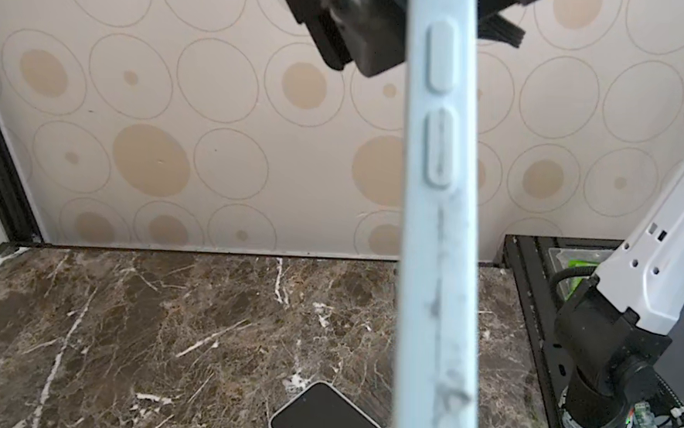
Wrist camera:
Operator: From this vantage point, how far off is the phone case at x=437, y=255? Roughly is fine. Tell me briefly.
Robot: The camera is 68 mm from the phone case at x=437, y=255.
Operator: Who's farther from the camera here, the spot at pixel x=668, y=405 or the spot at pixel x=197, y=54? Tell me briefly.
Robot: The spot at pixel x=197, y=54, it's more distant.
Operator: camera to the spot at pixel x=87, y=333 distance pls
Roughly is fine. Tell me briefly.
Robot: Depth: 643 mm.
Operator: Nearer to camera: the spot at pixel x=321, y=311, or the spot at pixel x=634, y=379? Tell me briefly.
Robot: Looks like the spot at pixel x=634, y=379.
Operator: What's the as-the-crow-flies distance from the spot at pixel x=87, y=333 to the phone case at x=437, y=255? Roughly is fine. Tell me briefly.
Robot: Close to 660 mm.
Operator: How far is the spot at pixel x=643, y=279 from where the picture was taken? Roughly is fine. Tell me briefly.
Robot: 385 mm or so.
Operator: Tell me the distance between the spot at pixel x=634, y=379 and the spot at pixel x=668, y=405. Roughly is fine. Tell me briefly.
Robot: They're about 149 mm apart.
